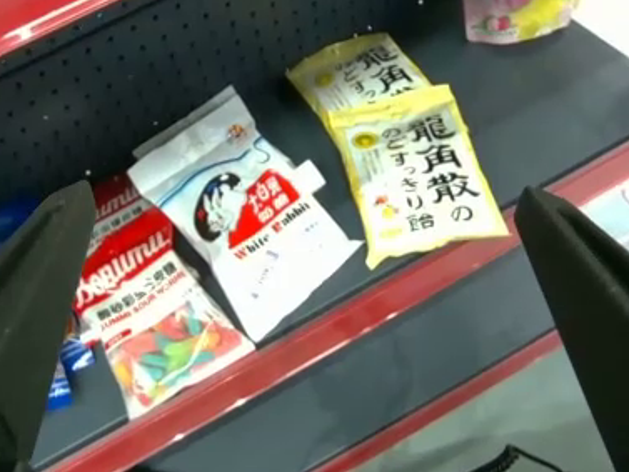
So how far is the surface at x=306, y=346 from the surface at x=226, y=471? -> In the real scene, the surface at x=306, y=346 and the surface at x=226, y=471 are separated by 15.8 inches, point to point.
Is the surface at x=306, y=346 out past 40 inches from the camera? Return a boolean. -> false
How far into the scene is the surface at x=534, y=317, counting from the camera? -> The distance between the lens and the surface at x=534, y=317 is 35.0 inches.
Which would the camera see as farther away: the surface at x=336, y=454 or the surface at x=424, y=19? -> Checking the surface at x=336, y=454 against the surface at x=424, y=19, the farther from the camera turns out to be the surface at x=336, y=454.
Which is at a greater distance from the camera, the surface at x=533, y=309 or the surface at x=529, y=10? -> Of the two, the surface at x=533, y=309 and the surface at x=529, y=10, the farther is the surface at x=533, y=309.
